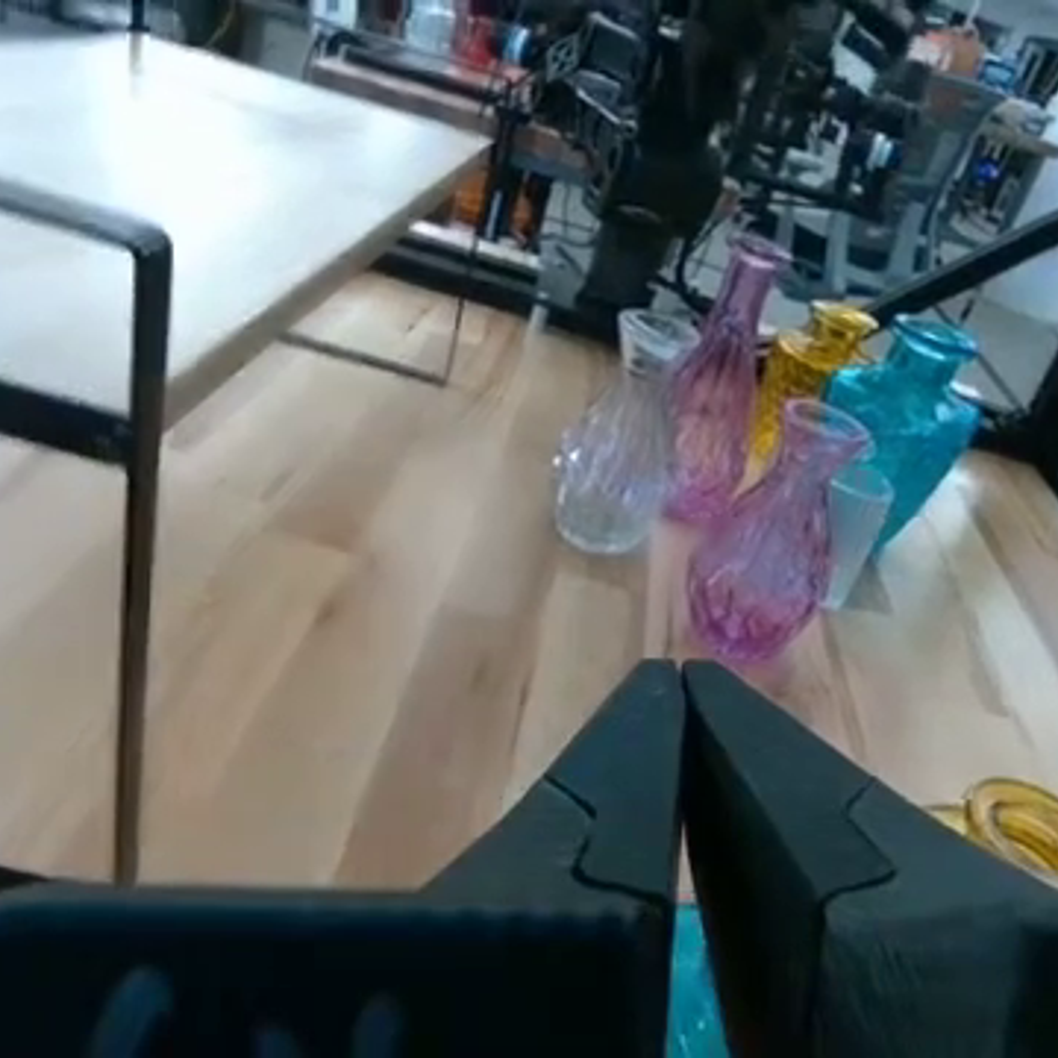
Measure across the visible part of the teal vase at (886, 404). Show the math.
Actual size ≈ 7.8 cm
Edges: (849, 367), (951, 469)
Size in pixels = √((951 - 849)² + (469 - 367)²) = 144 px
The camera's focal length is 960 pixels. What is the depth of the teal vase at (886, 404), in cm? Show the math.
Distance = focal length × actual size / size in pixels = 960 × 7.8 / 144 = 52.0 cm
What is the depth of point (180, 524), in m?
0.395
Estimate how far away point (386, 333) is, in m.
0.638
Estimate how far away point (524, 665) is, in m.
0.379
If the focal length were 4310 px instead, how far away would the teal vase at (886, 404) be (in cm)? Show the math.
Distance = focal length × actual size / size in pixels = 4310 × 7.8 / 144 = 233.5 cm
